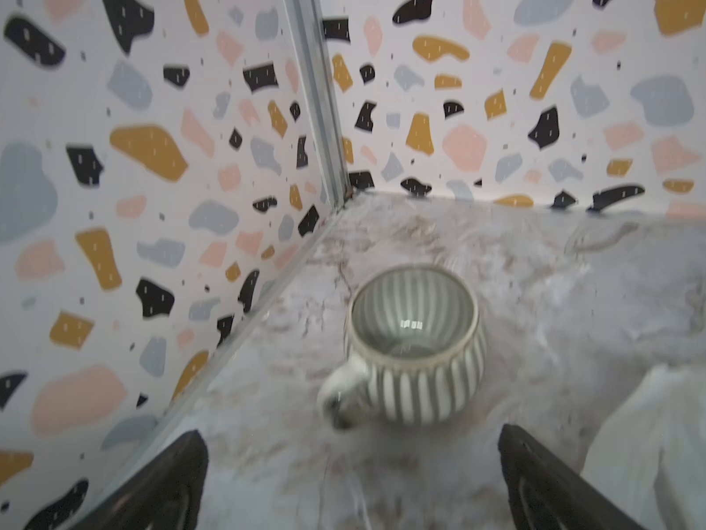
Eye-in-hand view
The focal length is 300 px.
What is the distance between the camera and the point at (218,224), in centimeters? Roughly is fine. 34cm
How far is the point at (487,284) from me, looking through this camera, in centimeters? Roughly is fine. 30cm
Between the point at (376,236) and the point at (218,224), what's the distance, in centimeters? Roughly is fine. 19cm
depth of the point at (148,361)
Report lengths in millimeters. 290mm
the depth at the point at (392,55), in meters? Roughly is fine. 0.38m
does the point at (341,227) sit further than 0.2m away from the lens yes
